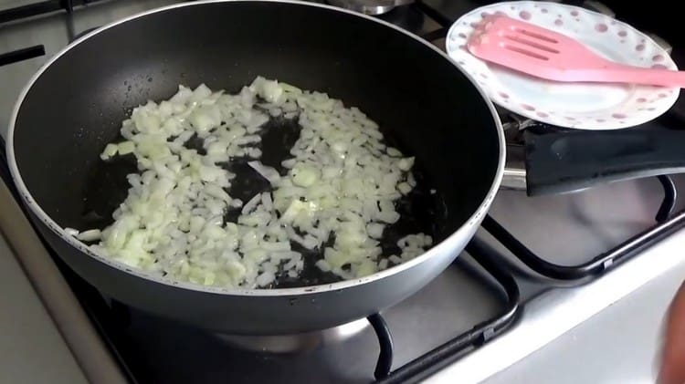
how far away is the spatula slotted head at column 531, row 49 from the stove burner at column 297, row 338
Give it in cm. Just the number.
27
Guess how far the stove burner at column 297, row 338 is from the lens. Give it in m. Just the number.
0.62
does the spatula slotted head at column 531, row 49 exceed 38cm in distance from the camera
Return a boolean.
true
